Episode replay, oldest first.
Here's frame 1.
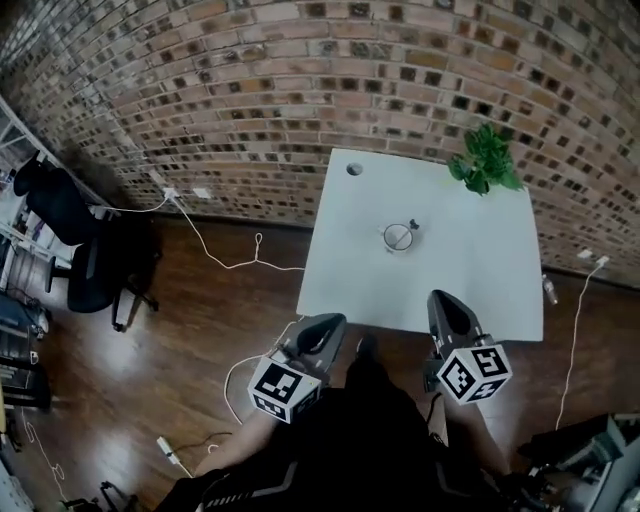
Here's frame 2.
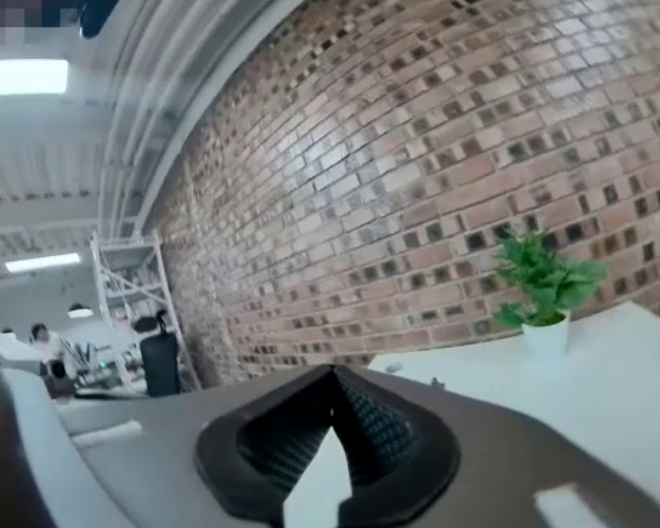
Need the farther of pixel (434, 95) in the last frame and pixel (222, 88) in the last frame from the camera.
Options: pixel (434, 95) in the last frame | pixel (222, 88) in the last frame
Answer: pixel (222, 88) in the last frame
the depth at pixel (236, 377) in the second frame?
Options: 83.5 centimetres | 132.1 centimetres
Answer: 132.1 centimetres
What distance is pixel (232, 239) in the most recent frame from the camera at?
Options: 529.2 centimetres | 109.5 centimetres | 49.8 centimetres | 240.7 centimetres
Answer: 109.5 centimetres
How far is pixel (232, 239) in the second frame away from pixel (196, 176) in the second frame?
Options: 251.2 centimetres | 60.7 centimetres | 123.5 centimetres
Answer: 60.7 centimetres
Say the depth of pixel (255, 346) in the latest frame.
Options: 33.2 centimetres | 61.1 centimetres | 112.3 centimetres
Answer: 112.3 centimetres
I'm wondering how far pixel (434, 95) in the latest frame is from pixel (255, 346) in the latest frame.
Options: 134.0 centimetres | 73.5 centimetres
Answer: 134.0 centimetres
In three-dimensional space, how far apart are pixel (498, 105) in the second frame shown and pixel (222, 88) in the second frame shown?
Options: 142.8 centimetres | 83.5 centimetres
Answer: 142.8 centimetres
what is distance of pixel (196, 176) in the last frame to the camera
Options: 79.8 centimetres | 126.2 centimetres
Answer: 126.2 centimetres
